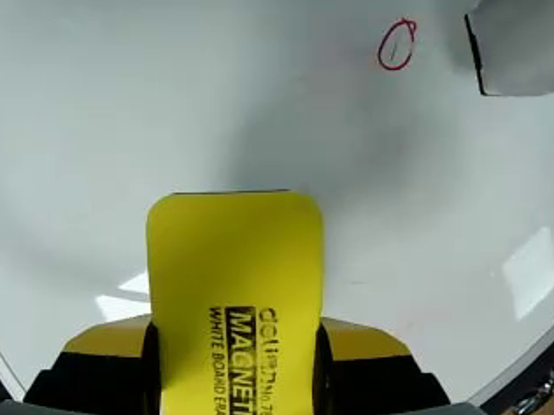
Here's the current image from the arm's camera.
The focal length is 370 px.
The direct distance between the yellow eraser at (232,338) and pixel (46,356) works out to 187 millimeters.
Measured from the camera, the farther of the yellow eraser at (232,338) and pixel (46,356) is pixel (46,356).
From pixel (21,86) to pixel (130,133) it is 83 millimeters.
